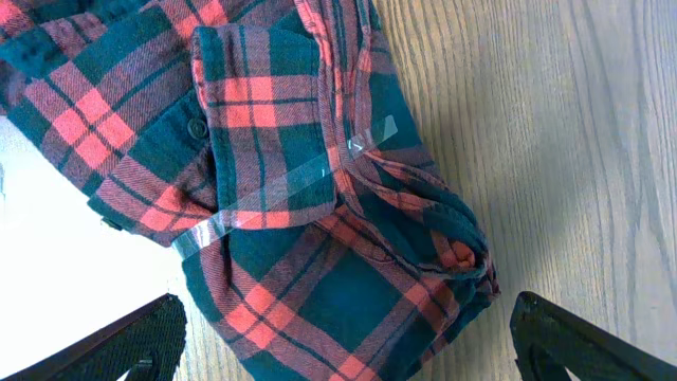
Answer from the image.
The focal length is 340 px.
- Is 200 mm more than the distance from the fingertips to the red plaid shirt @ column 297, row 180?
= Yes
